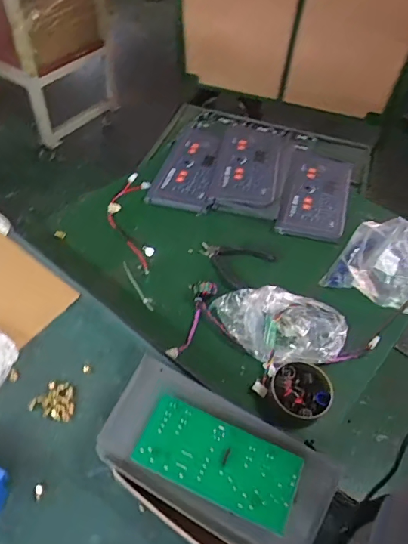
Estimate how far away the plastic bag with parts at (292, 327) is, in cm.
78.3
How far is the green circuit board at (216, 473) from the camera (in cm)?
53.1
